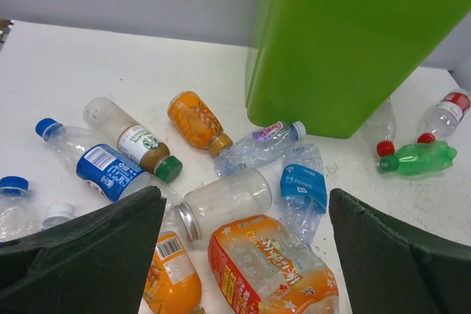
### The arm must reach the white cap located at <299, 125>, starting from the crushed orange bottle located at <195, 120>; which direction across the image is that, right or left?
right

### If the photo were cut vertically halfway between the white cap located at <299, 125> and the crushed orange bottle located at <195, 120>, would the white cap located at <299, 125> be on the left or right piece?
right

